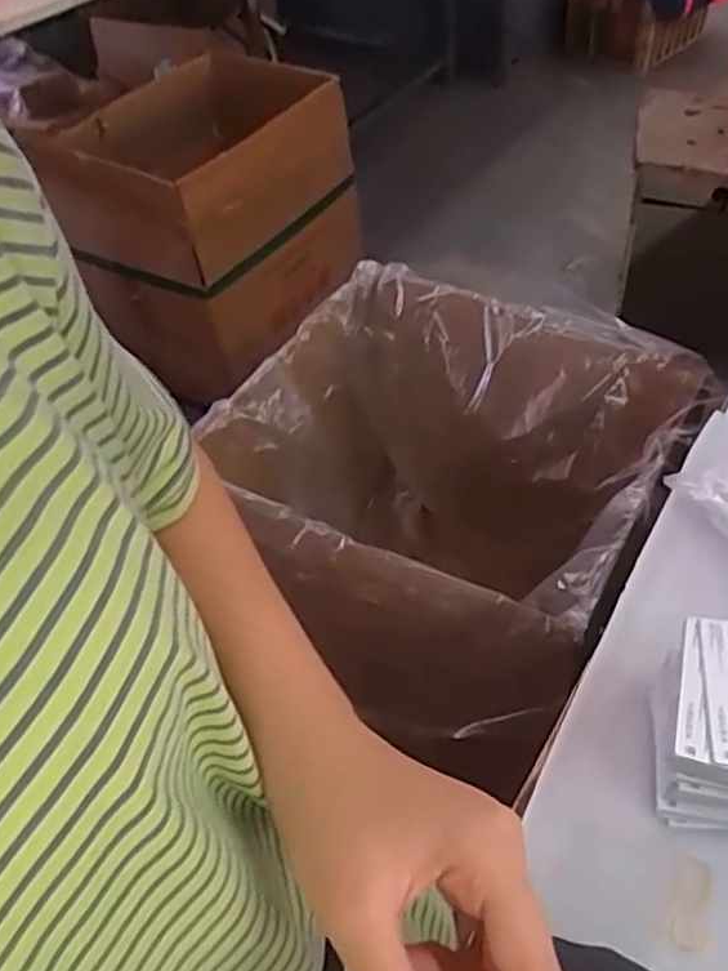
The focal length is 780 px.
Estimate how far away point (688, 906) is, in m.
0.490
